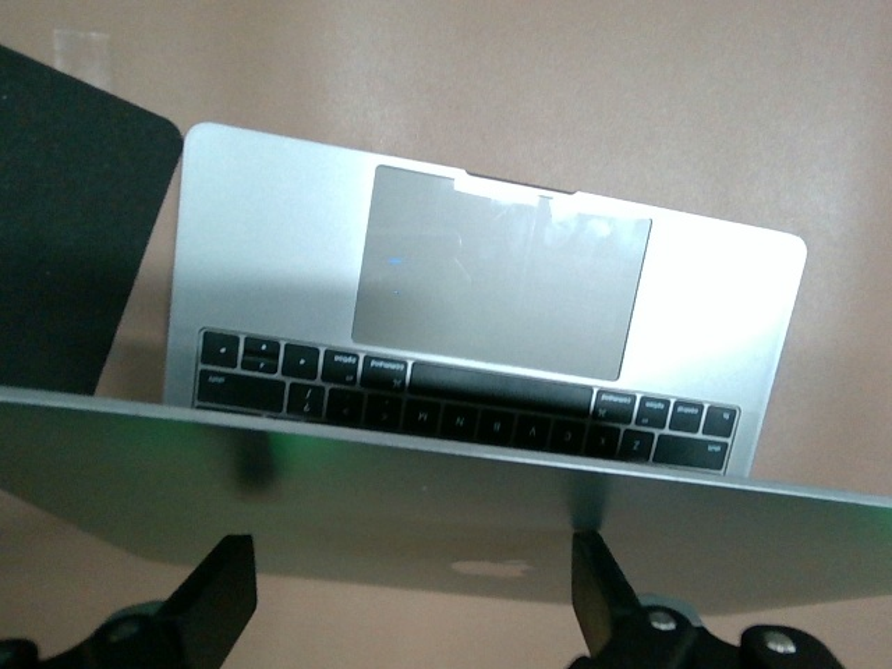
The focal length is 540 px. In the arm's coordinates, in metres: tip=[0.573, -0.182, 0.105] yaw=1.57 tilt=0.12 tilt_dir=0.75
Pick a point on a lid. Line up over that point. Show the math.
Lid: at (418, 517)
Spot straight below the gripper: (416, 534)
Gap right in the picture ≈ 0.001 m
Gap up in the picture ≈ 0.014 m
Picture right, in the arm's axes = (cos(yaw), sin(yaw)) = (cos(1.57), sin(1.57)) = (0.001, 1.000)
Picture up, in the arm's axes = (-sin(yaw), cos(yaw)) = (-1.000, 0.001)
Move = gap right × picture right + gap up × picture up = 0.001 × (0.001, 1.000) + 0.014 × (-1.000, 0.001) = (-0.014, 0.001) m
New position = tip + move = (0.573, -0.182) + (-0.014, 0.001) = (0.559, -0.181) m
Length of the move = √((-0.014)² + 0.001²) = 0.014 m
Already lined up (within 0.02 m)? 0.014 < 0.02, so yes
